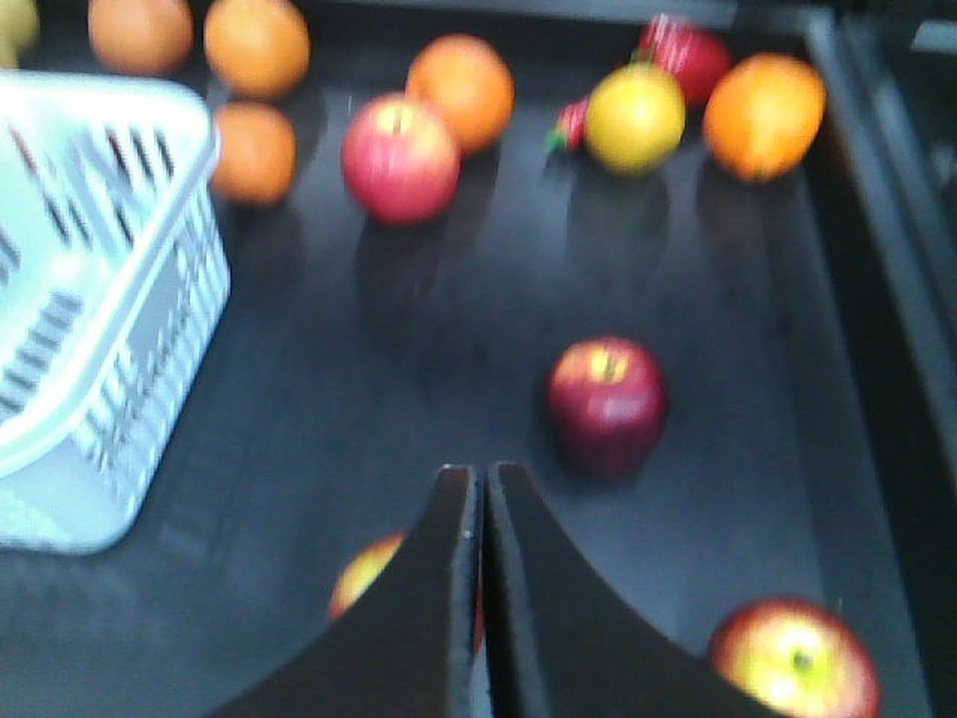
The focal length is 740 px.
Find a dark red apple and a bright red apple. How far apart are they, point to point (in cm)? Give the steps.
Dark red apple: pixel (606, 382), depth ≈ 42.8 cm
Bright red apple: pixel (399, 153), depth ≈ 56.7 cm
Offset across the image ≈ 21.5 cm
Depth offset = 56.7 − 42.8 = 13.9 cm
Total distance = √(offset across the image² + depth offset²) = √(21.5² + 13.9²) = 25.6 cm
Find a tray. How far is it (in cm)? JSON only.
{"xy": [377, 358], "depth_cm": 53.8}
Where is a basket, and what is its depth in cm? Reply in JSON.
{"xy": [68, 148], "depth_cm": 51.3}
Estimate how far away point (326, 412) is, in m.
0.51
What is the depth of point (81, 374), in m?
0.34
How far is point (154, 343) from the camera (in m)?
0.44
